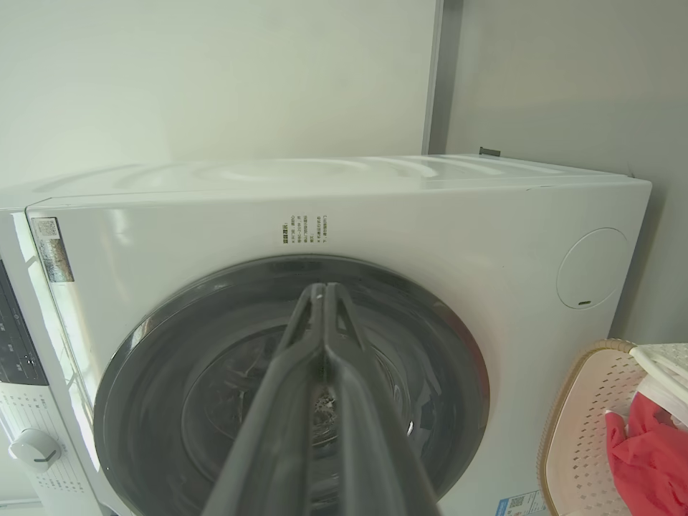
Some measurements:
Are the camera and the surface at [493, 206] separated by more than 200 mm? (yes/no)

Yes

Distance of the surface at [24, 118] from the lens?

It's about 80.8 cm away.

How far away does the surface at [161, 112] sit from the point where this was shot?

Depth: 85.7 cm.

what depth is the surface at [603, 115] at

The camera is 54.5 cm from the surface at [603, 115].

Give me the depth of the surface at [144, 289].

About 37.6 cm from the camera.

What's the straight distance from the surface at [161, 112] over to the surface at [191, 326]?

68.2 cm or so.

